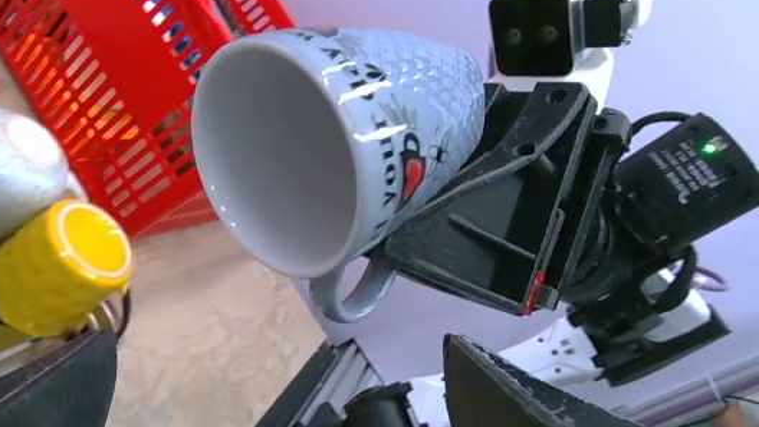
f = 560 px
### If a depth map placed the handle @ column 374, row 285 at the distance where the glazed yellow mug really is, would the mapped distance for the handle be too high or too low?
too high

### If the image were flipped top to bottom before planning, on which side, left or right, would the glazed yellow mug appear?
left

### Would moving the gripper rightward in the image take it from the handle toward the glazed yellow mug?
no

